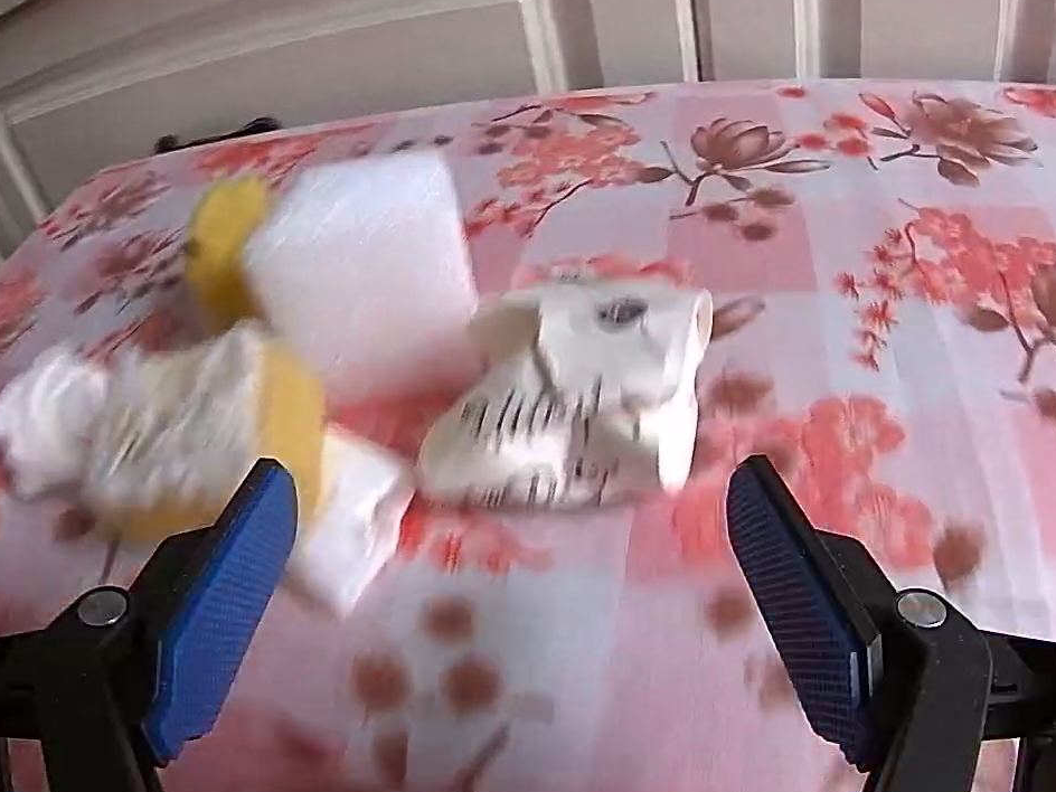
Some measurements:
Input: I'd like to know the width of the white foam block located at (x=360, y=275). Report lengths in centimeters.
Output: 6.5 cm
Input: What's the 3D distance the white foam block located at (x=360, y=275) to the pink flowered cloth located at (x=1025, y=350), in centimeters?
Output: roughly 21.5 cm
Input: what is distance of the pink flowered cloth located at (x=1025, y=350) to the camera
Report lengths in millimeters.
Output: 182 mm.
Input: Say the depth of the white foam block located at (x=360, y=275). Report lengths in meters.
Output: It's 0.195 m away.
